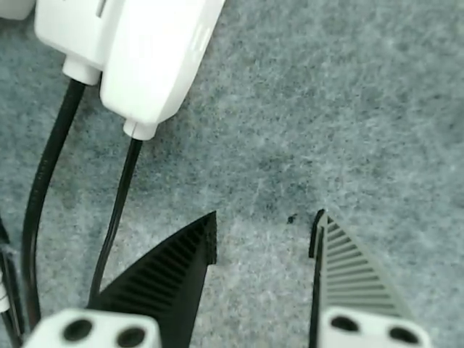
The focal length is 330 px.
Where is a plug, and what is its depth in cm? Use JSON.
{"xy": [162, 38], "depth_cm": 8.7}
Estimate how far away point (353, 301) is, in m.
0.081
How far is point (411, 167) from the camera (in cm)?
11.6
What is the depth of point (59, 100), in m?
0.120
